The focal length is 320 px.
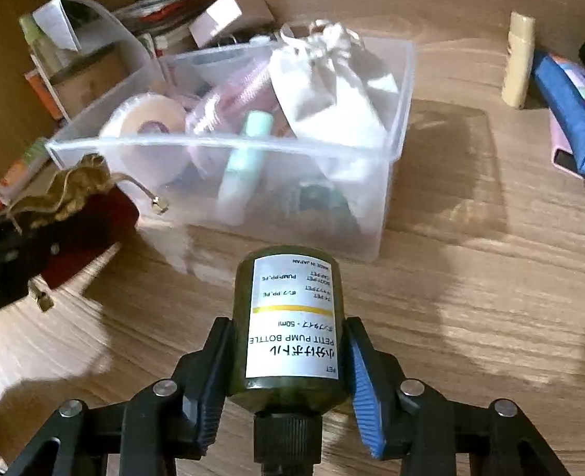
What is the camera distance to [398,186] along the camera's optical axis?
0.205 metres

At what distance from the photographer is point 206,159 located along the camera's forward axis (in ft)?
0.487

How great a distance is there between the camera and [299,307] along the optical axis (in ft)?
0.319

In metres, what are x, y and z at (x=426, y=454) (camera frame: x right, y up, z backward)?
(0.028, -0.045, -0.051)

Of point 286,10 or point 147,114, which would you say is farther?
point 286,10

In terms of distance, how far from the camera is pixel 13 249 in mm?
102

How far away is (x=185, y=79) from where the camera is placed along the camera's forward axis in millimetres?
294

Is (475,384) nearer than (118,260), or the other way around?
(475,384)

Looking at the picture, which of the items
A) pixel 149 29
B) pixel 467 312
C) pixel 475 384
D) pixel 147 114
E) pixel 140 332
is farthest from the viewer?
pixel 149 29

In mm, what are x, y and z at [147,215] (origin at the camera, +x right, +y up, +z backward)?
(-109, 18, -226)

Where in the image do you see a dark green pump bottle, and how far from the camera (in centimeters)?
(290, 334), 9.1 centimeters

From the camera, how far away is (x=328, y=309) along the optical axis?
10.1cm

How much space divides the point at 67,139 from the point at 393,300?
265mm

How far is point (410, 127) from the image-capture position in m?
0.251

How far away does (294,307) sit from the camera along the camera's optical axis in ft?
0.318

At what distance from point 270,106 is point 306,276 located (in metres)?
0.140

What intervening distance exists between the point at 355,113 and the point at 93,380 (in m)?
0.200

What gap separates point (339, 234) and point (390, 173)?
48mm

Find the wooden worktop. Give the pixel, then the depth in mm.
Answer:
[472, 318], 136 mm
